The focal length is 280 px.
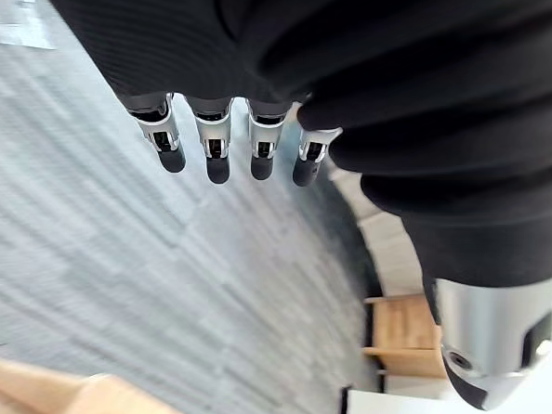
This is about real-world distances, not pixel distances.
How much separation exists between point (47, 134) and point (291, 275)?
3.118 feet

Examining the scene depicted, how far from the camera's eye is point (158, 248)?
0.76 meters

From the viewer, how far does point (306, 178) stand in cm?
19.9

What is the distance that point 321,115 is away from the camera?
0.230ft

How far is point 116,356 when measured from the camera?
2.003 ft

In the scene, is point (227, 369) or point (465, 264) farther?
point (227, 369)

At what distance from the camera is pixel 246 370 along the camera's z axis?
907 millimetres

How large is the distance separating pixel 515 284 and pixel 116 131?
819mm

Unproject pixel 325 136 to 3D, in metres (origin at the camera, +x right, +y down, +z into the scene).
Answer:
(0.027, -0.038, 0.157)

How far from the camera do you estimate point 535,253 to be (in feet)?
0.30

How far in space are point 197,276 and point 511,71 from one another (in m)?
0.86

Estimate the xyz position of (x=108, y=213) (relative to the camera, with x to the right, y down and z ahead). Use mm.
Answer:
(-397, 17, 667)

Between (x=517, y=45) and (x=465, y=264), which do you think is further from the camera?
(x=465, y=264)

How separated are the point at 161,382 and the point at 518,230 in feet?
2.70

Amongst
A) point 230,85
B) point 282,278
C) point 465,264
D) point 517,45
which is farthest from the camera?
point 282,278

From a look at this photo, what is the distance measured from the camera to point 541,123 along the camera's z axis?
0.06m

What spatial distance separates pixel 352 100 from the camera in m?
0.06

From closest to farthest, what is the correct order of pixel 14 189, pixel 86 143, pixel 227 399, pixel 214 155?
pixel 214 155 < pixel 14 189 < pixel 86 143 < pixel 227 399

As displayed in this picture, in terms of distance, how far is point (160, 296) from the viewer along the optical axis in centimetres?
73.6

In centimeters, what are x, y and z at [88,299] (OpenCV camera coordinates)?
(-39.6, 19.6, 59.0)

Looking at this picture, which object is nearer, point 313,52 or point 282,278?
point 313,52

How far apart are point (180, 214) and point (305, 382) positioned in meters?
0.88

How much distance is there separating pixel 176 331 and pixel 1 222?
0.46 meters
